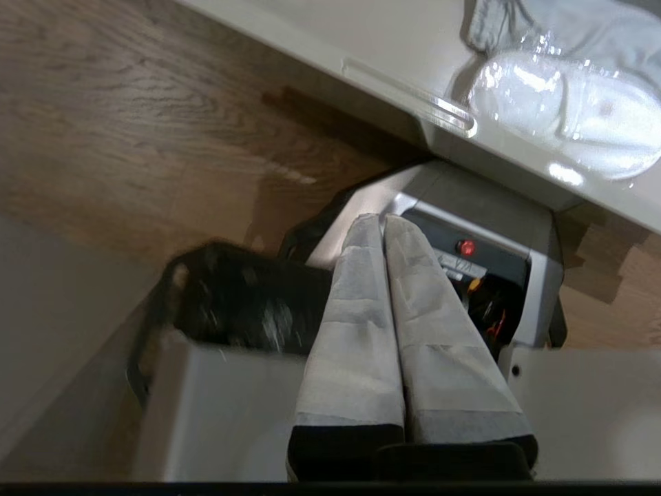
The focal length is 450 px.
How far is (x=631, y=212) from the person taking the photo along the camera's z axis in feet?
1.327

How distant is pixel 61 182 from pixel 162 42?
35.6 cm

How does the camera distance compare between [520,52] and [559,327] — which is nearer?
[520,52]

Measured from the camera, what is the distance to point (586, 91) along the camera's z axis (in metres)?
0.543

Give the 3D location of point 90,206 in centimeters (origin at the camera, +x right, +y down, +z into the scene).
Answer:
(-50.7, -8.8, 95.6)

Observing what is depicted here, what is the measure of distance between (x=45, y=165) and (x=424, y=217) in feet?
2.538

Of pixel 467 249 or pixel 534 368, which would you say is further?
pixel 467 249

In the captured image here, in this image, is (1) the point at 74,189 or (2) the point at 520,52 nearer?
(2) the point at 520,52

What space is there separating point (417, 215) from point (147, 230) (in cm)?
58.2

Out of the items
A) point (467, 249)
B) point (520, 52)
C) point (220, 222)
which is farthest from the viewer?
point (220, 222)

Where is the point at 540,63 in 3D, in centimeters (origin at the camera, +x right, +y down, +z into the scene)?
(25.3, -22.2, 53.3)

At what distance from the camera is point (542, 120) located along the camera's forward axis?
0.552 m

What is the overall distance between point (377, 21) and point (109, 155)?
647 mm

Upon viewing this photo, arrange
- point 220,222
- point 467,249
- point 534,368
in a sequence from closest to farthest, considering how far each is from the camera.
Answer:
point 534,368 < point 467,249 < point 220,222

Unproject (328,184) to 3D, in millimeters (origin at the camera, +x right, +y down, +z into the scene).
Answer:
(-3, -137, 983)

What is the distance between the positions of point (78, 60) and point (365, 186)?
62.6 cm

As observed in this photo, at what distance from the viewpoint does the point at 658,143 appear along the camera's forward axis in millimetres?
570

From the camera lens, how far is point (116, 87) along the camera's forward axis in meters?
0.908

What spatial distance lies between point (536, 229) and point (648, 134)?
260 millimetres

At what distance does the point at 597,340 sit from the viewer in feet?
3.650

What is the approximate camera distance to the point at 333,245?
0.769 meters

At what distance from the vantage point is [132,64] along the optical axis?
89.9 centimetres

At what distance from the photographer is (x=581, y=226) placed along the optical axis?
105.1 cm
